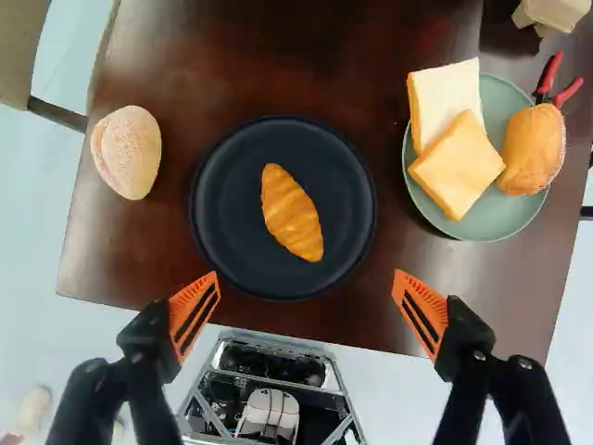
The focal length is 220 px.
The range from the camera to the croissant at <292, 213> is 27.7 cm.
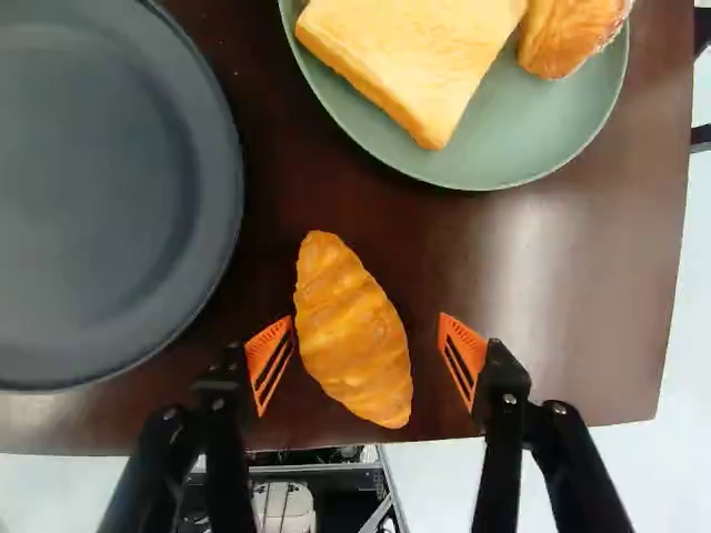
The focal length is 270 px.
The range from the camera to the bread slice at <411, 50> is 15.6 cm.
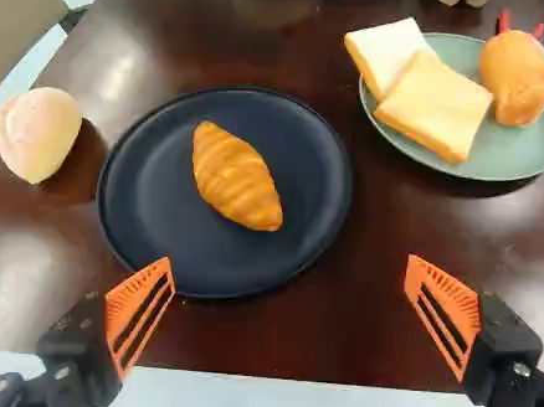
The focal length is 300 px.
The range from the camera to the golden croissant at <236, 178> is 27.1 cm.
